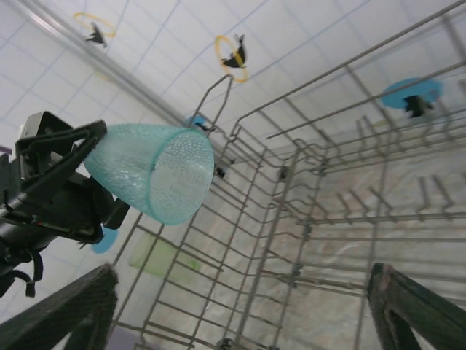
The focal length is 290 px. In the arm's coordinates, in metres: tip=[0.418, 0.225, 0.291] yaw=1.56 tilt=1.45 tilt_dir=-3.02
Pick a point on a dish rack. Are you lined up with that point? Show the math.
Dish rack: pixel (306, 218)
Where the gripper would land if lowered vertically: below the picture
Offset right in the picture ≈ -0.110 m
Offset up in the picture ≈ 0.287 m
Picture right, in the arm's axes = (cos(yaw), sin(yaw)) = (cos(1.56), sin(1.56)) = (0.011, 1.000)
Picture up, in the arm's axes = (-sin(yaw), cos(yaw)) = (-1.000, 0.011)
Move = offset right · picture right + offset up · picture up = -0.110 · (0.011, 1.000) + 0.287 · (-1.000, 0.011) = (-0.288, -0.107) m
Target = tip + move = (0.418, 0.225) + (-0.288, -0.107) = (0.130, 0.118) m
Length of the move = √((-0.288)² + (-0.107)²) = 0.307 m
Lined up (within 0.02 m)? 0.307 ≥ 0.02, so no
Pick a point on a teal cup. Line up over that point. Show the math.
Teal cup: pixel (156, 167)
Where the gripper would land if lowered vertically: below the picture
Offset right in the picture ≈ -0.060 m
Offset up in the picture ≈ 0.106 m
Picture right, in the arm's axes = (cos(yaw), sin(yaw)) = (cos(1.56), sin(1.56)) = (0.011, 1.000)
Picture up, in the arm's axes = (-sin(yaw), cos(yaw)) = (-1.000, 0.011)
Move = offset right · picture right + offset up · picture up = -0.060 · (0.011, 1.000) + 0.106 · (-1.000, 0.011) = (-0.107, -0.059) m
Target = tip + move = (0.418, 0.225) + (-0.107, -0.059) = (0.311, 0.166) m
Length of the move = √((-0.107)² + (-0.059)²) = 0.122 m
Lined up before moving (within 0.02 m)? 0.122 ≥ 0.02, so no
